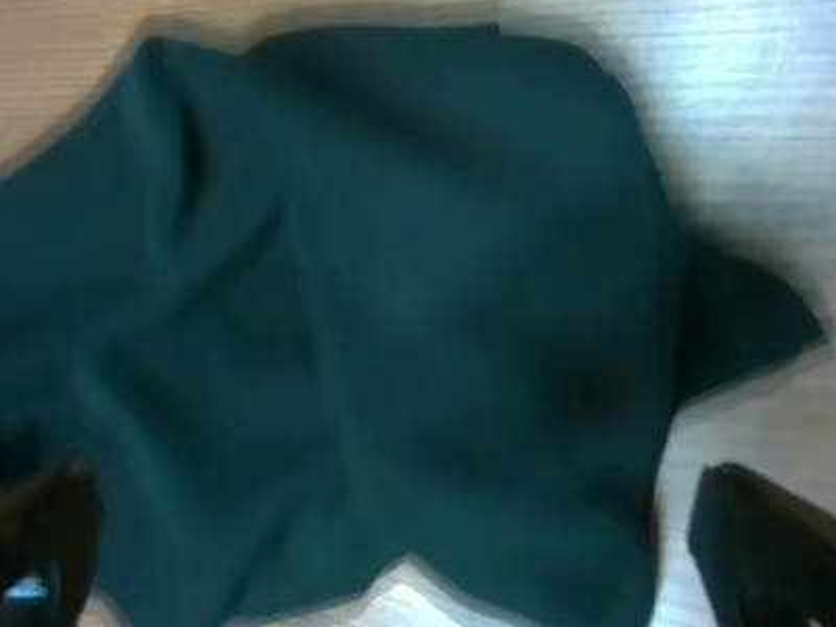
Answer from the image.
tcp to the fabric at (339, 299) along the approach axis, how far
[millimetres]
=> That'd be 159 millimetres.
What lateral correction lines the TCP up with the fabric at (339, 299)? [millimetres]
=> Approximately 22 millimetres left.
